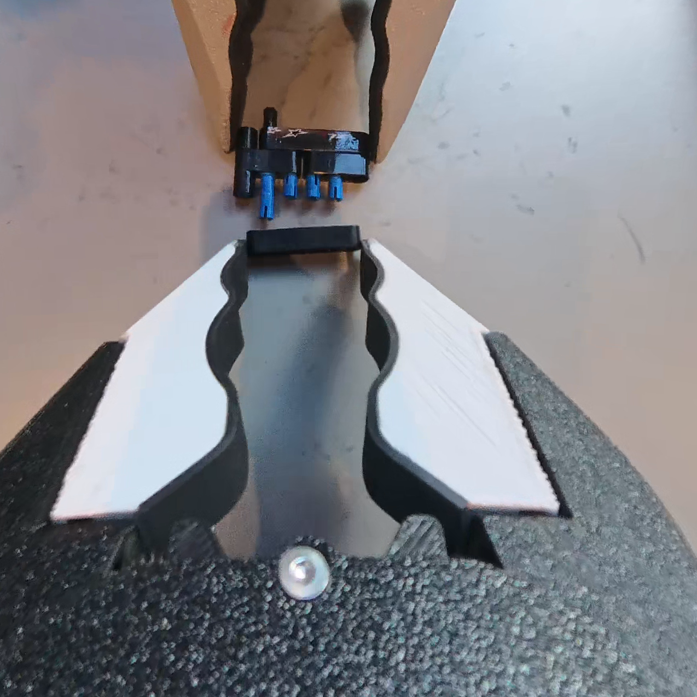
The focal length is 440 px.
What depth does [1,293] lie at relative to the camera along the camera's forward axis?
0.137m

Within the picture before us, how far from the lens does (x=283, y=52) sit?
149mm

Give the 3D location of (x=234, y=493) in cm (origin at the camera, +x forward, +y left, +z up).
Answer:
(7.7, 2.0, -2.3)

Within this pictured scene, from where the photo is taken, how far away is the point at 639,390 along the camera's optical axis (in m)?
0.168

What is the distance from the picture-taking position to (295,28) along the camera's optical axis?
14.9 centimetres

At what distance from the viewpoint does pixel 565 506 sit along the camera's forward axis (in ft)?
0.230

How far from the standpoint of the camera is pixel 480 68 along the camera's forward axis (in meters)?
0.159

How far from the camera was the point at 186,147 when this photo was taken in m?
0.145

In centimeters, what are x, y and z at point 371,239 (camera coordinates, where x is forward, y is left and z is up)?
(14.7, -0.7, 3.9)

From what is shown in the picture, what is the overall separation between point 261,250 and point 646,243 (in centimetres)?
14.0

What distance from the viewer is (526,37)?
0.531 ft

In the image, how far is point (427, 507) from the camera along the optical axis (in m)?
0.072

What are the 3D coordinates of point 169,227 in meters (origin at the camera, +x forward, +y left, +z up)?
(0.145, 0.064, 0.044)
